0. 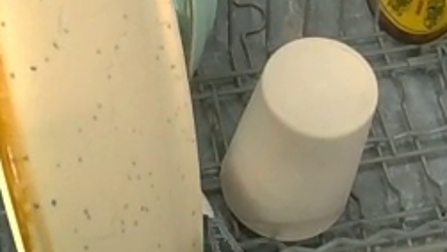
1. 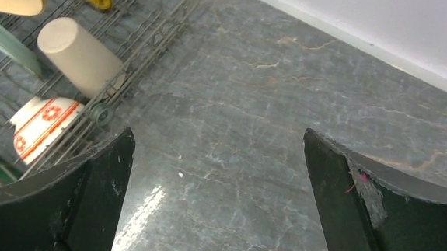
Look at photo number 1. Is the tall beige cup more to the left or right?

Left

